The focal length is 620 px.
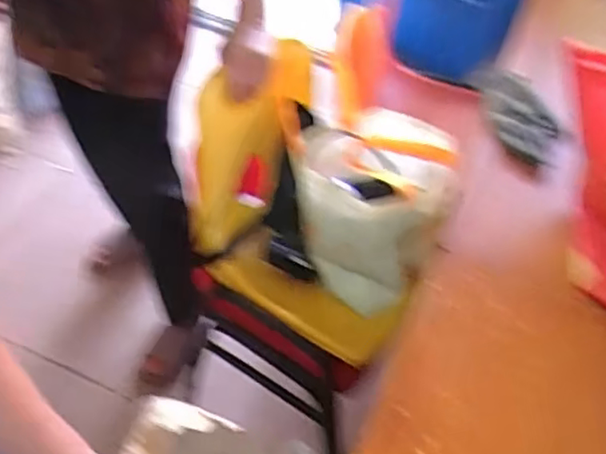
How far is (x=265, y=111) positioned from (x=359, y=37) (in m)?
0.419

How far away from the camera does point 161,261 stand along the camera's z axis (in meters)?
1.386

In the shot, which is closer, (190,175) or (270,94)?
(270,94)

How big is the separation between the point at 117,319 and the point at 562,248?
0.955 metres

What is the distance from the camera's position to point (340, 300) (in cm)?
97.2

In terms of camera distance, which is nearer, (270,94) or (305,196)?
(305,196)

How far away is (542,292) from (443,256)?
13.1 cm

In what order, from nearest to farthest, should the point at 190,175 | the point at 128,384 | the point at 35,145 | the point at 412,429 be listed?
the point at 412,429
the point at 190,175
the point at 128,384
the point at 35,145

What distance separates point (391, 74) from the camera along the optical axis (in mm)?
1391

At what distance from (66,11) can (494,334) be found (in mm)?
759

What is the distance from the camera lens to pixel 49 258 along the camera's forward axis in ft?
4.807

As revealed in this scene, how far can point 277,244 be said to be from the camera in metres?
1.006

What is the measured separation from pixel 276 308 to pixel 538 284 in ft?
1.258

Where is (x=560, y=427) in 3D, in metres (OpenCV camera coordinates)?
(0.270, 0.210, 0.646)

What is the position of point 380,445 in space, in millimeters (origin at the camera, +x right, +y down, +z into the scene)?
(79, 222, 626)

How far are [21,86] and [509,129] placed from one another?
1.247 meters

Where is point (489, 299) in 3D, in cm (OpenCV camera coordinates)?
(22.9, 8.9, 75.7)

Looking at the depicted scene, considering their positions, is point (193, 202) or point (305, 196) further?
point (193, 202)

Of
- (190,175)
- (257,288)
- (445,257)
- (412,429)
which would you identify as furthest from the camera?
(190,175)

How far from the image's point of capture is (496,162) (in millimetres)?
993

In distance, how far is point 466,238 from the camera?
83.7 cm

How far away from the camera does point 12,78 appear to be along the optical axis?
158.6cm

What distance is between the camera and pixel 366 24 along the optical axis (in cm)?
130.5
